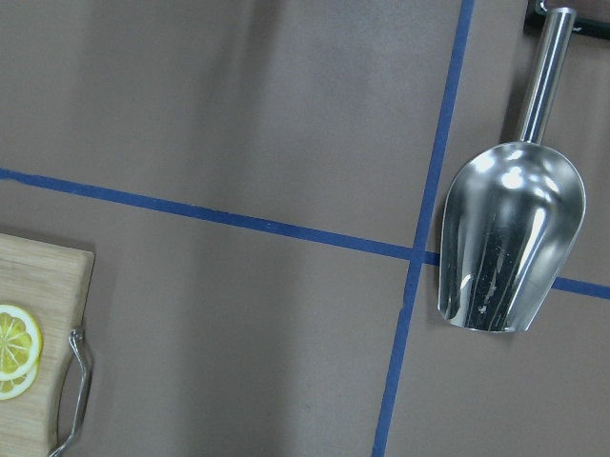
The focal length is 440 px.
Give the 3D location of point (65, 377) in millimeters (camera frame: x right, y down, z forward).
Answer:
(-198, 124, 362)

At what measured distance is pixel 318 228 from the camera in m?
0.360

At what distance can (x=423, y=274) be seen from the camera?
0.356m

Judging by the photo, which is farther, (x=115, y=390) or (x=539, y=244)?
(x=115, y=390)

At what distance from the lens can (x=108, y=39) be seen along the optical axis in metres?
0.370

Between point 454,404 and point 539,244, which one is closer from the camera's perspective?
point 539,244

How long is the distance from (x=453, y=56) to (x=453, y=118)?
0.050 metres

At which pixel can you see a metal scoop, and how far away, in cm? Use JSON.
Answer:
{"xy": [511, 239], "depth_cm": 32.3}

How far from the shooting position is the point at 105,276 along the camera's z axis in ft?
1.201

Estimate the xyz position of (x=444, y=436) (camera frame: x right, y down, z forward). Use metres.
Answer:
(0.111, 0.168, 0.353)

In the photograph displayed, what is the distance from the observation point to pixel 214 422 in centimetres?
36.1

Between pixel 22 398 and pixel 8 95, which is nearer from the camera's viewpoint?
pixel 22 398

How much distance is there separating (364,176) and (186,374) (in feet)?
0.717

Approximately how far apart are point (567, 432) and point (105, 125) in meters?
0.452

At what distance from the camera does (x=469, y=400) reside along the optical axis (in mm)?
353

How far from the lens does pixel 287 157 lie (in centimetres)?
36.2

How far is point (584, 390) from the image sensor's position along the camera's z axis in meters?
0.349

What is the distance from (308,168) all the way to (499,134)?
158 millimetres
